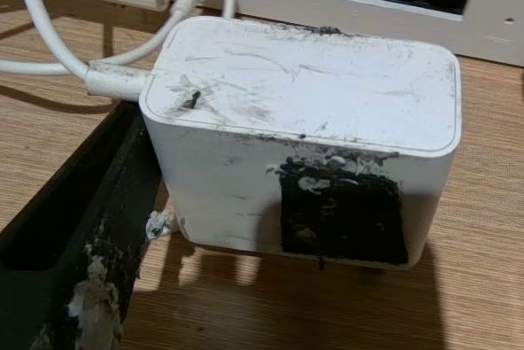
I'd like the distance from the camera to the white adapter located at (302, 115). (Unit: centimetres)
9.2 cm
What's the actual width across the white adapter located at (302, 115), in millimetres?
49 mm
